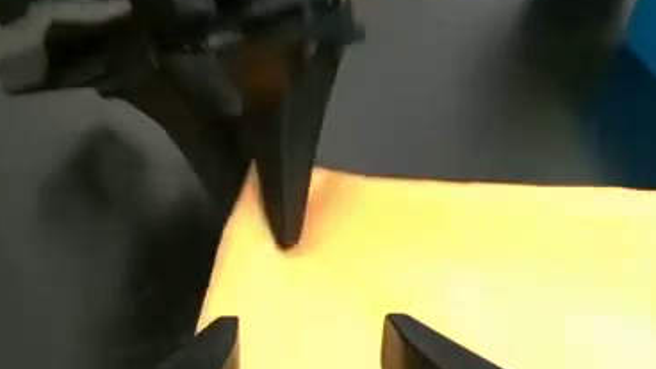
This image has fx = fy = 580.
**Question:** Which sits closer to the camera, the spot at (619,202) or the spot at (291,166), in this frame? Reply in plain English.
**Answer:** The nearer to the camera, of the spot at (619,202) and the spot at (291,166), is the spot at (291,166).

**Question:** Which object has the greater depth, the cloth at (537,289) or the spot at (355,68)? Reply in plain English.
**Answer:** From the camera's viewpoint, the farther of the cloth at (537,289) and the spot at (355,68) is the spot at (355,68).

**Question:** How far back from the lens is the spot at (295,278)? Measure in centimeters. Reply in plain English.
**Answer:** The camera sees the spot at (295,278) at a depth of 19.8 cm.

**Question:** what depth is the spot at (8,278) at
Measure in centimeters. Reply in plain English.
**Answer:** Along the camera's viewing axis, the spot at (8,278) is 18.6 cm out.

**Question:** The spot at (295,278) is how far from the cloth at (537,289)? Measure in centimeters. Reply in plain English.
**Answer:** The spot at (295,278) lies at a distance from the cloth at (537,289) of about 8.5 cm.

